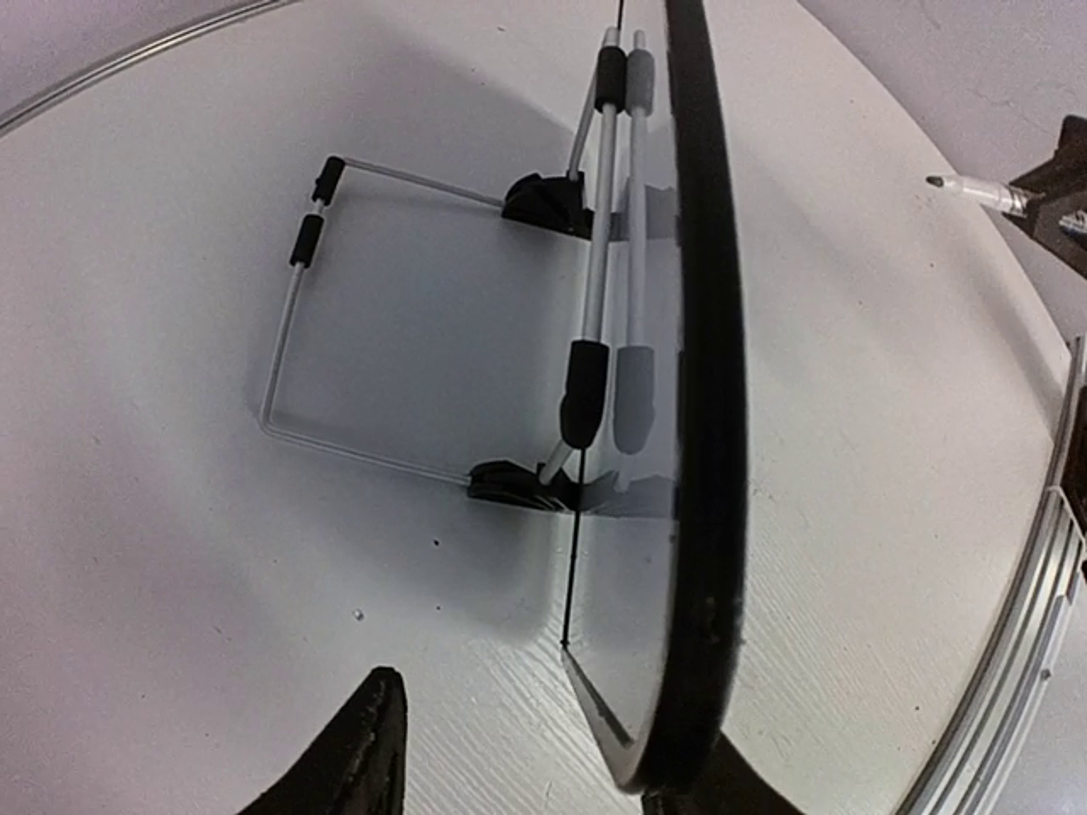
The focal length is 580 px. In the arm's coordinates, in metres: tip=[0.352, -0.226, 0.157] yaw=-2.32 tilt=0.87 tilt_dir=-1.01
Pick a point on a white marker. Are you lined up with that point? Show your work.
White marker: pixel (1006, 199)
Where the gripper would land if lowered straight down: (427, 647)
Error right in the picture ~ 0.163 m
Error up in the picture ~ 0.133 m
Picture right, in the arm's axes = (cos(yaw), sin(yaw)) = (cos(-2.32), sin(-2.32)) = (-0.681, -0.732)
Picture up, in the arm's axes = (-sin(yaw), cos(yaw)) = (0.732, -0.681)
Move = error right * picture right + error up * picture up = 0.163 * (-0.681, -0.732) + 0.133 * (0.732, -0.681) = (-0.014, -0.210) m
Target = tip + move = (0.352, -0.226) + (-0.014, -0.210) = (0.338, -0.436) m
Length of the move = sqrt((-0.014)**2 + (-0.210)**2) = 0.210 m
Lined up (within 0.02 m)? 0.210 >= 0.02, so no
